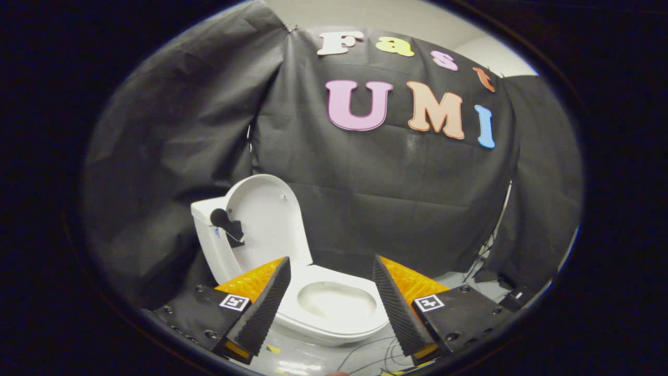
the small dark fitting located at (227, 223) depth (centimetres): 33.4
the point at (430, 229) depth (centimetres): 76.0
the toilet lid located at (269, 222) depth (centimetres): 52.7
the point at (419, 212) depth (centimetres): 74.8
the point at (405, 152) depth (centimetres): 70.2
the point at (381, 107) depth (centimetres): 65.6
